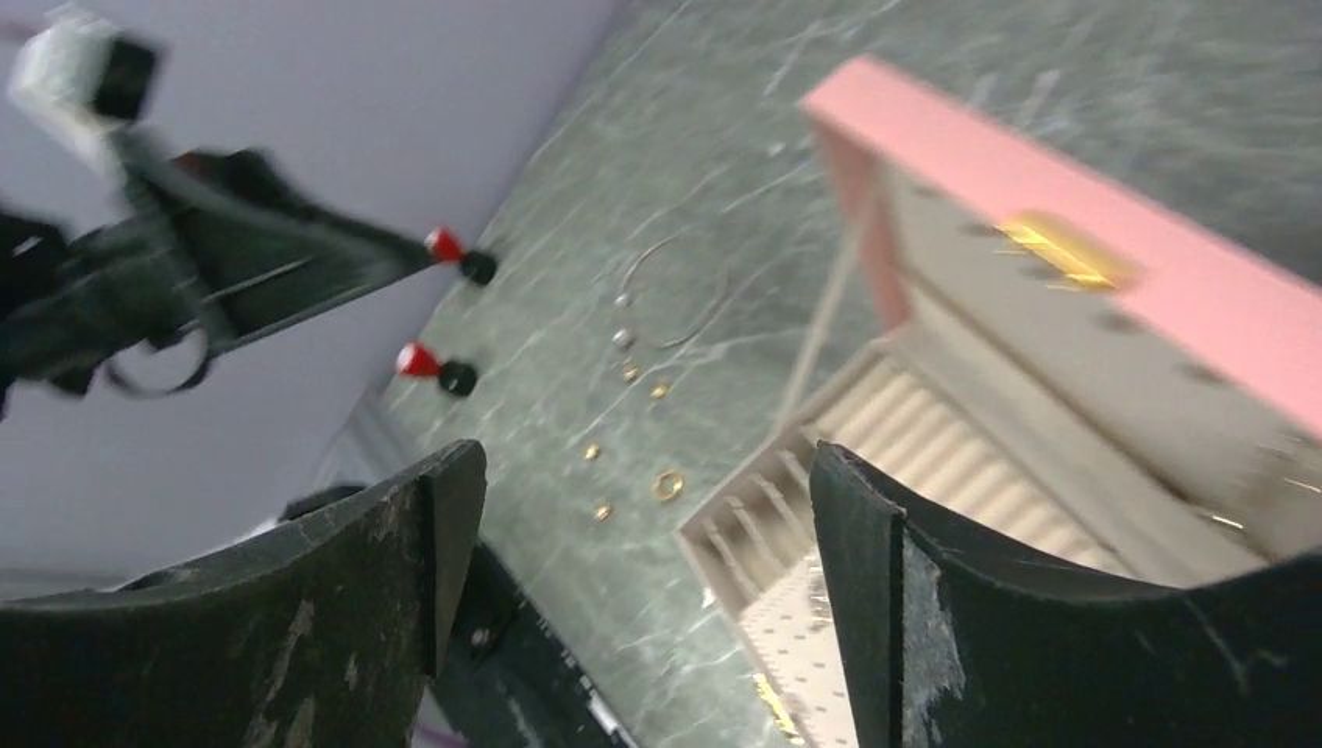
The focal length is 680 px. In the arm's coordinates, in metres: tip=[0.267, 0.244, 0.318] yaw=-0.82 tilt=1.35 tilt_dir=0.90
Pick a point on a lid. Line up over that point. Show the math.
Lid: at (1163, 328)
Spot straight below the gripper: (963, 598)
Offset right in the picture: about 0.104 m
Offset up in the picture: about 0.030 m
Picture right, in the arm's axes = (cos(yaw), sin(yaw)) = (cos(-0.82), sin(-0.82)) = (0.682, -0.731)
Picture up, in the arm's axes = (-sin(yaw), cos(yaw)) = (0.731, 0.682)
Move = offset right * picture right + offset up * picture up = 0.104 * (0.682, -0.731) + 0.030 * (0.731, 0.682) = (0.093, -0.056) m
Goal = tip + move = (0.267, 0.244) + (0.093, -0.056) = (0.360, 0.188) m
Distance to move = sqrt(0.093^2 + (-0.056)^2) = 0.109 m
Lined up already (within 0.02 m)? 0.109 >= 0.02, so no
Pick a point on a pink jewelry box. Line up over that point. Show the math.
Pink jewelry box: at (1081, 396)
Spot straight below the gripper: (963, 598)
Offset right in the picture: about 0.084 m
Offset up in the picture: about 0.057 m
Picture right, in the arm's axes = (cos(yaw), sin(yaw)) = (cos(-0.82), sin(-0.82)) = (0.682, -0.731)
Picture up, in the arm's axes = (-sin(yaw), cos(yaw)) = (0.731, 0.682)
Move = offset right * picture right + offset up * picture up = 0.084 * (0.682, -0.731) + 0.057 * (0.731, 0.682) = (0.099, -0.023) m
Goal = tip + move = (0.267, 0.244) + (0.099, -0.023) = (0.366, 0.221) m
Distance to move = sqrt(0.099^2 + (-0.023)^2) = 0.102 m
Lined up already (within 0.02 m)? 0.102 >= 0.02, so no
